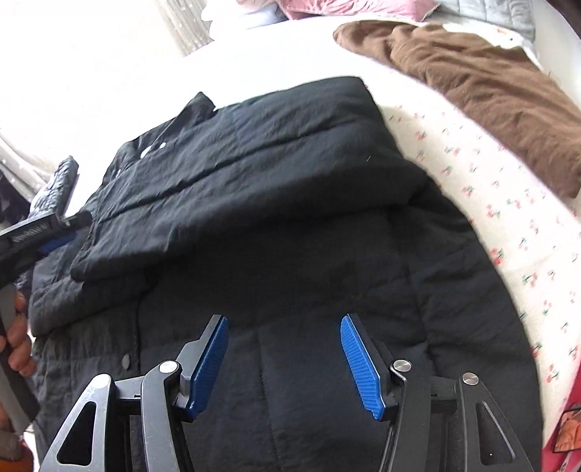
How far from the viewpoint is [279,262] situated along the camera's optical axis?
169 millimetres

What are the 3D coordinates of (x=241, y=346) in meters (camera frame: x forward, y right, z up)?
(0.152, -0.033, -0.075)

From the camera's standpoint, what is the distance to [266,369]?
13.7cm

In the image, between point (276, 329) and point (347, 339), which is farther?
point (276, 329)

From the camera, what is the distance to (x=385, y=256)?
0.14m

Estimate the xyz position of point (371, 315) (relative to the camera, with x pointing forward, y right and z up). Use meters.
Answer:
(0.131, 0.047, -0.046)

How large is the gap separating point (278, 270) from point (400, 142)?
0.18m

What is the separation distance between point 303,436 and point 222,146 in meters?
0.25

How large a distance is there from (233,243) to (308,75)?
357 millimetres

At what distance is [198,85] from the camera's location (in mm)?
547

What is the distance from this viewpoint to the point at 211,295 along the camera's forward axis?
175mm

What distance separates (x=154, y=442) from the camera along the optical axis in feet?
0.12

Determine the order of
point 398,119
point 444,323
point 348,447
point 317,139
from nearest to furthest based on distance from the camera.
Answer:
point 348,447 → point 444,323 → point 317,139 → point 398,119

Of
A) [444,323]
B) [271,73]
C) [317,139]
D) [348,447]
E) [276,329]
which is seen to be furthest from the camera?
[271,73]

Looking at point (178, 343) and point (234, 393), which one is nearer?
point (234, 393)

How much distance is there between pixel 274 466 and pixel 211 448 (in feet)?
0.16

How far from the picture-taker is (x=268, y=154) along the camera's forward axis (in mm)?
193

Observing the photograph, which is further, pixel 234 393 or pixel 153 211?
pixel 153 211

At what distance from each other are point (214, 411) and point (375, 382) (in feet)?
0.41

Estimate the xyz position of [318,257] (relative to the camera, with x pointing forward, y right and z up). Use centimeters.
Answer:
(15.8, 1.8, -1.4)

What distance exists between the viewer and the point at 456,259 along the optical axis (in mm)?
132

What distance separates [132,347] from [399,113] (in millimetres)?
383

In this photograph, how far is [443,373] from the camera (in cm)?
10.3
